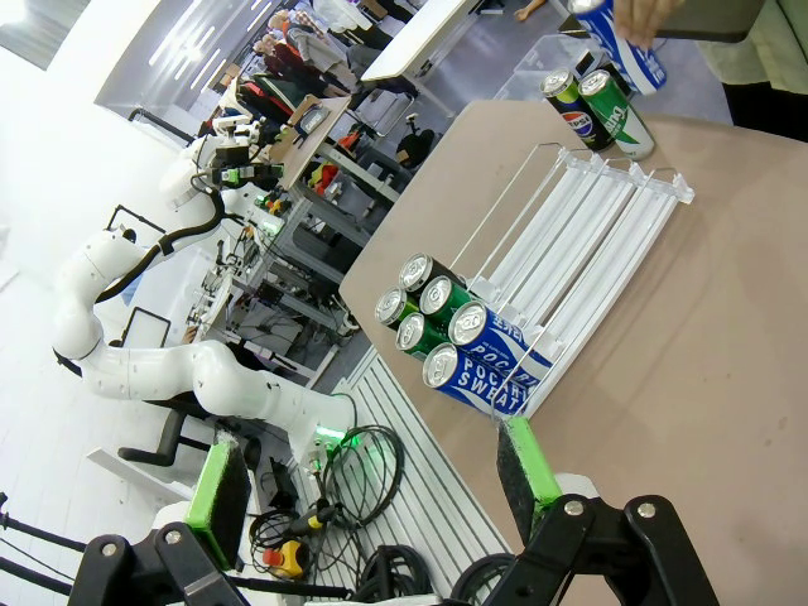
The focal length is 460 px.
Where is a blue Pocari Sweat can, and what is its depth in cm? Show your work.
Pixel: (481, 333)
Edge pixels: (486, 364), (513, 324)
Size in pixels = √((513 − 486)² + (364 − 324)²) = 48 px
Physical size ≈ 5.3 cm
Distance from the camera = focal length × physical size ÷ size in pixels = 460 × 5.3 ÷ 48 = 50.8 cm
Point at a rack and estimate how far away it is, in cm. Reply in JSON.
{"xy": [596, 213], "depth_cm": 59.0}
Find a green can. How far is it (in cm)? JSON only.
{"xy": [599, 87], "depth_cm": 49.4}
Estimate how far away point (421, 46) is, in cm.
172.2
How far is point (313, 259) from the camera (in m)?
2.667
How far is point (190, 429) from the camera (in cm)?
325.0
